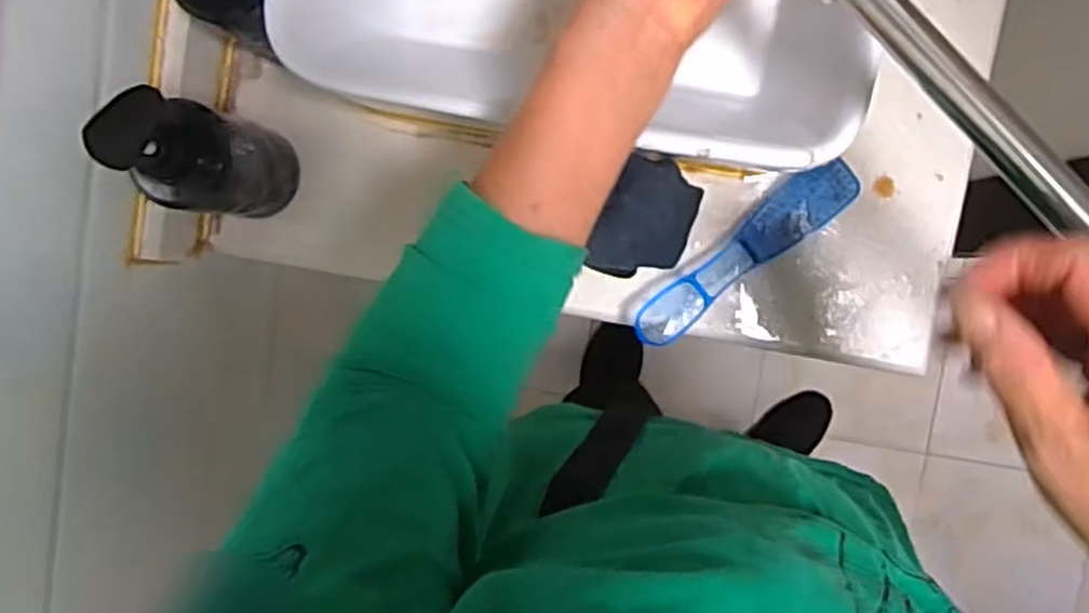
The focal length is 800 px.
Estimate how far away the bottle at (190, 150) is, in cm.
53.0
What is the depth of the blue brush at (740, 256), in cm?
58.1
